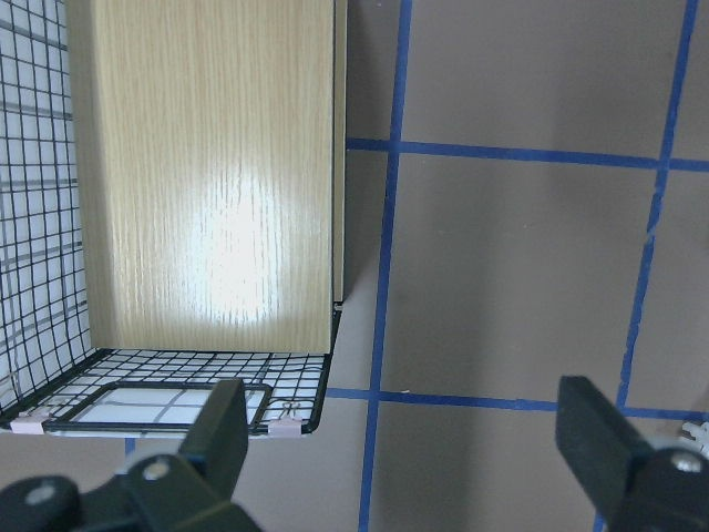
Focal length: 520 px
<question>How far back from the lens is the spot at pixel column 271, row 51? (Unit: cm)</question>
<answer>38.5</answer>
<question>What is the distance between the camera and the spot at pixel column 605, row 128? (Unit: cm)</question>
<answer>45.1</answer>
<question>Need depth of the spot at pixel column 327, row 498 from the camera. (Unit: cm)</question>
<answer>52.3</answer>
